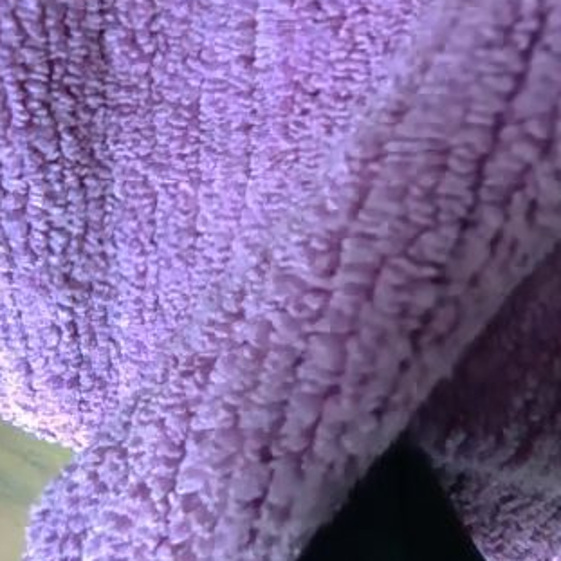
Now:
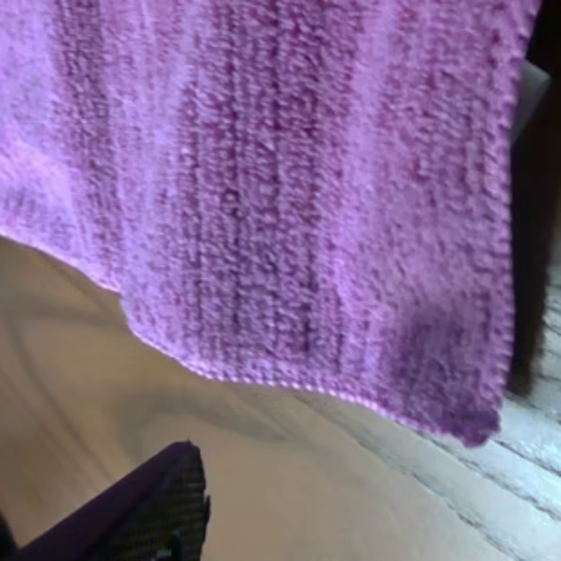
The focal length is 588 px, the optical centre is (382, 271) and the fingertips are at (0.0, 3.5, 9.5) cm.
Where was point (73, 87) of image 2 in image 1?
[36, 151]
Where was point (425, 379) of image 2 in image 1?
out of view
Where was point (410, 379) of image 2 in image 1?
out of view
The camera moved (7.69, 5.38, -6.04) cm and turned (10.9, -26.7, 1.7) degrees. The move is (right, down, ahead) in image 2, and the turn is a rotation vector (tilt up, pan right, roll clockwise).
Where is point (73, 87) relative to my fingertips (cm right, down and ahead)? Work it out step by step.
Match in image 1: (36, 151)
Lens distortion: small
Corrected for the turn = (36, 151) rotated by (-10.9, 26.7, -1.7) degrees = (345, 280)
Disparity in x = 345 - 73 = 272 px
Pixels from centre = 345 - 382 = -37 px
Depth = (focal length · move right - pixels from centre · move ahead) / disparity = (588 · 7.69 - (-37) · (-6.04)) / 272 = (4521.72 - 223.48) / 272 = 4298.24 / 272 = 15.8 cm
Right of the camera = (x - centre x) · depth / focal length = (73 - 382) · 15.8 / 588 = -8.3 cm
Down from the camera = (y - centre y) · depth / focal length = (87 - 271) · 15.8 / 588 = -4.9 cm
From the fingertips = (right, down, depth) - fingertips = (-8.3, -4.9, 15.8) - (0.0, 3.5, 9.5) = (-8.3, -8.4, 6.3) cm
If I closed now, would that point be between the fingertips? no
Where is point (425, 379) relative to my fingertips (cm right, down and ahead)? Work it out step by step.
Match in image 1: out of view, so can't triangulate
Depth ≈ 10.3 cm
Right of the camera = (x - centre x) · depth / focal length = (425 - 382) · 10.3 / 588 = 0.8 cm
Down from the camera = (y - centre y) · depth / focal length = (379 - 271) · 10.3 / 588 = 1.9 cm
From the fingertips = (right, down, depth) - fingertips = (0.8, 1.9, 10.3) - (0.0, 3.5, 9.5) = (0.8, -1.6, 0.8) cm
If I closed now, would that point be between the fingertips? maybe
